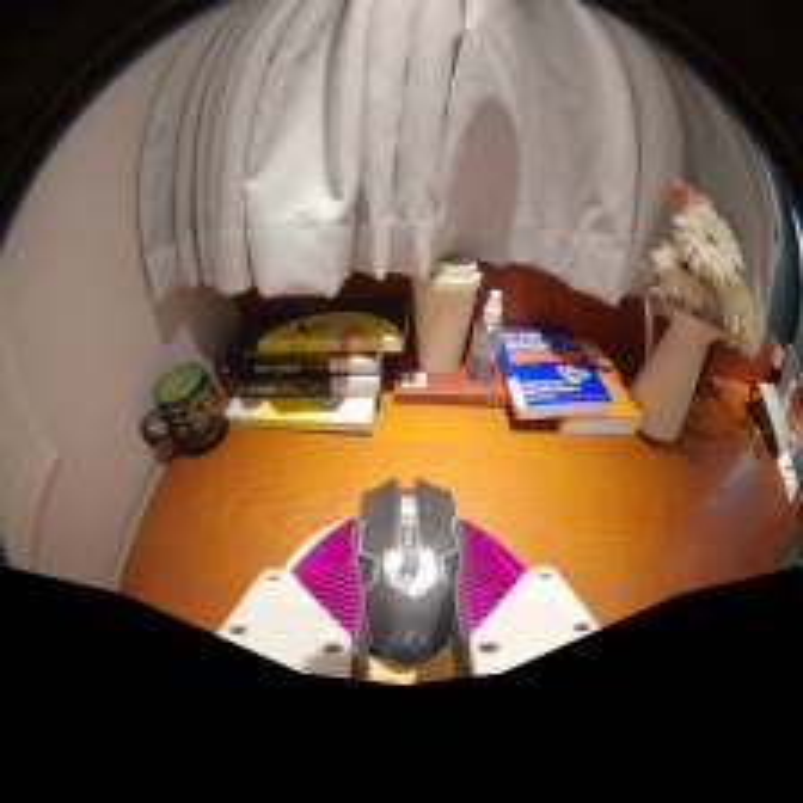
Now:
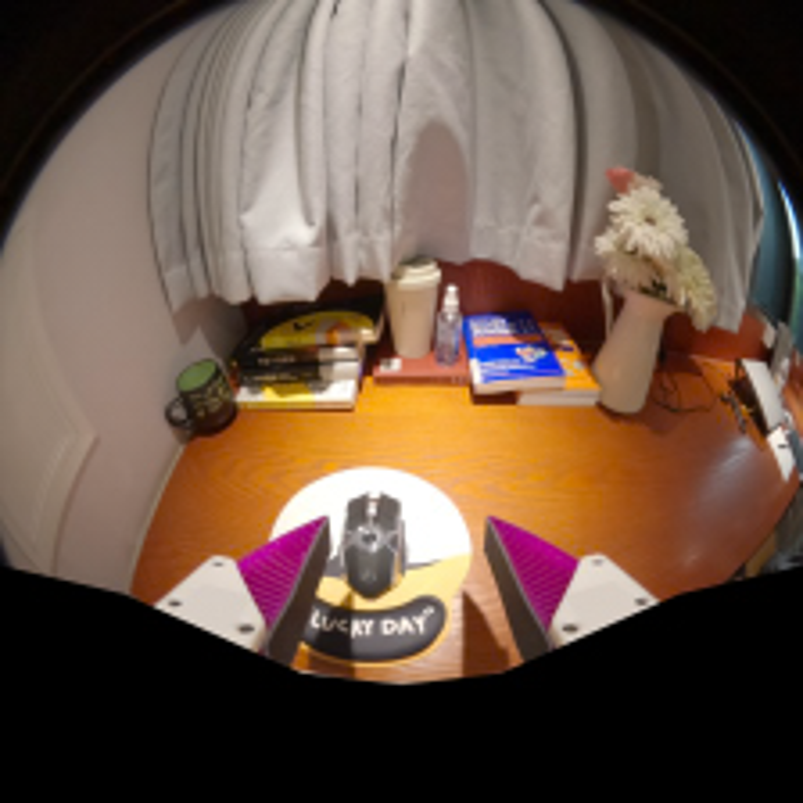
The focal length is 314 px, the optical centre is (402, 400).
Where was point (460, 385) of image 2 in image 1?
[495, 407]
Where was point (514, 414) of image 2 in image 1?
[556, 443]
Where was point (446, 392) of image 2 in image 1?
[479, 415]
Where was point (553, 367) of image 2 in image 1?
[600, 391]
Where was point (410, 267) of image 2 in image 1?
[448, 264]
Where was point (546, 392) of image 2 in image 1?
[591, 419]
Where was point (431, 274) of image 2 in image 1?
[472, 275]
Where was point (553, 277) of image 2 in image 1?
[610, 291]
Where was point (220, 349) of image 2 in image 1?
[209, 352]
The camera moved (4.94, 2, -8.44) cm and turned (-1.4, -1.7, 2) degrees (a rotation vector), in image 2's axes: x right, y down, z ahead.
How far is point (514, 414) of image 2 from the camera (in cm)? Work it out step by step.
Match in image 1: (556, 443)
Lens distortion: too large to triangulate
Depth by eye ≈ 46.9 cm
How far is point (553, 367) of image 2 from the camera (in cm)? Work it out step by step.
Match in image 1: (600, 391)
Lens distortion: too large to triangulate
Depth by eye ≈ 45.6 cm
